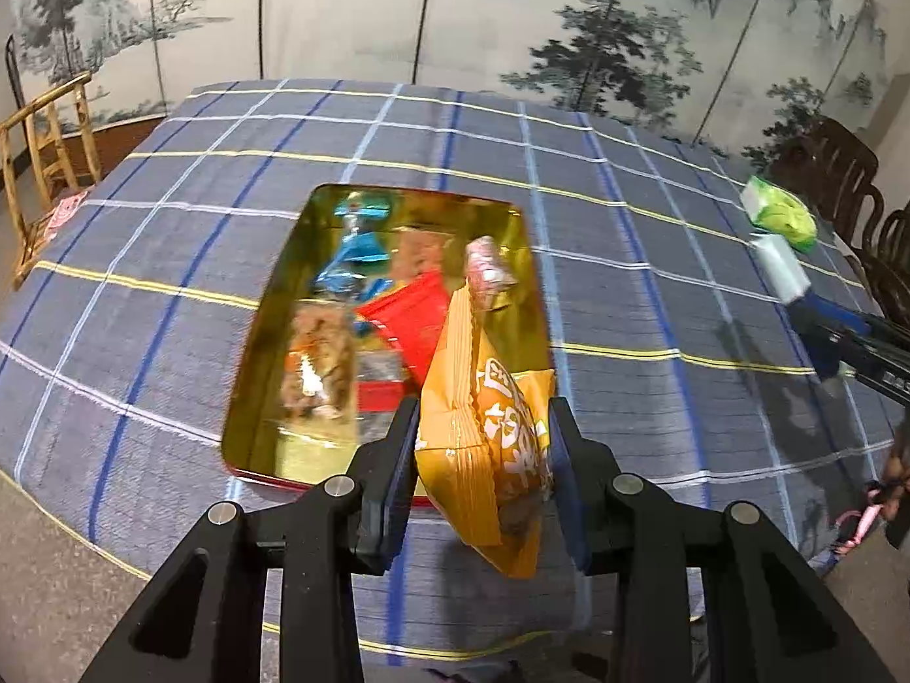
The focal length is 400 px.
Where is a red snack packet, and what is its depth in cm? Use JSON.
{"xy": [409, 314], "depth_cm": 24.9}
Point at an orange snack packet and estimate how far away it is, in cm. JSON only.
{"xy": [481, 465], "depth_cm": 8.9}
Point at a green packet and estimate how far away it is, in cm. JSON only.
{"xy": [772, 208], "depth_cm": 50.5}
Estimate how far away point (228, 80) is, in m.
0.959
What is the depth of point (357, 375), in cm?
21.6
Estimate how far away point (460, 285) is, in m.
0.323
